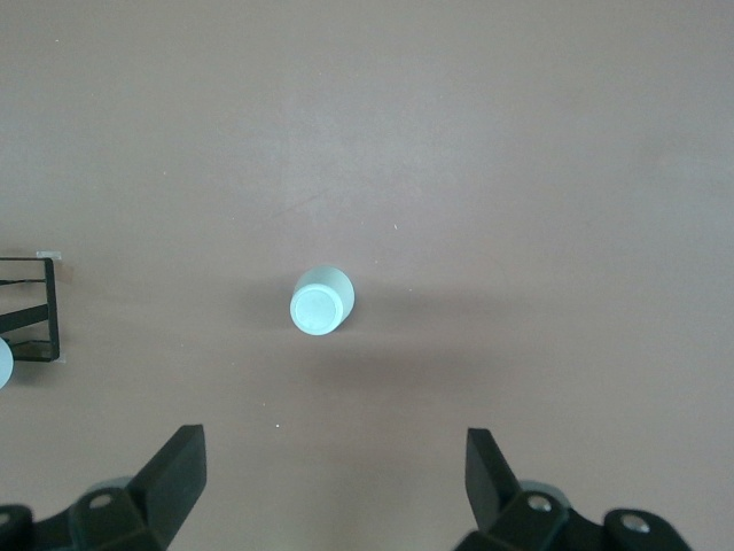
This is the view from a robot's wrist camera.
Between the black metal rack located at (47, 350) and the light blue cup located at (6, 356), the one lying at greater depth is the black metal rack.
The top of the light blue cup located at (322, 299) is 84 millimetres above the work surface.
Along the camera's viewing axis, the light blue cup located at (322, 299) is 470 millimetres out.
